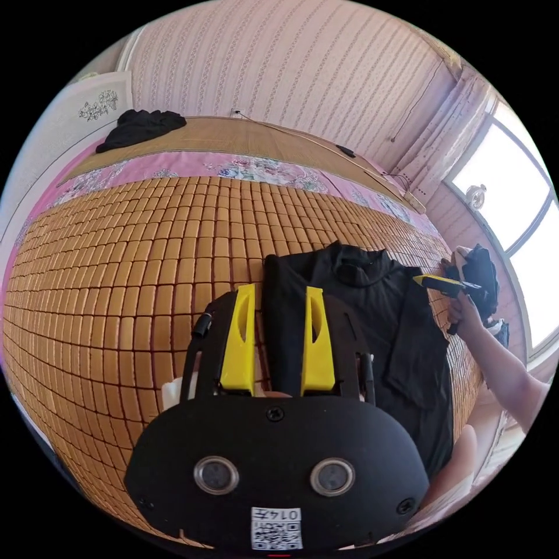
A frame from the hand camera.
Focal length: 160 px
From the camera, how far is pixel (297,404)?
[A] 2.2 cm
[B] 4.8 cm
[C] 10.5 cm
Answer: [B]
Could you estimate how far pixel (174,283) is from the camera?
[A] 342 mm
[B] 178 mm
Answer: [B]
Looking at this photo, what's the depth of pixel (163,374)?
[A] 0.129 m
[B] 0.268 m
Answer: [A]
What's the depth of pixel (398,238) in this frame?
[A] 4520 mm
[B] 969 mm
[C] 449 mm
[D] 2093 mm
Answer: [C]
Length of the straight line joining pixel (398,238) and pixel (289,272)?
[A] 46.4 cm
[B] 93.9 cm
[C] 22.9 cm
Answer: [A]
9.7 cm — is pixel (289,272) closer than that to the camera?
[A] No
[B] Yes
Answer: [A]
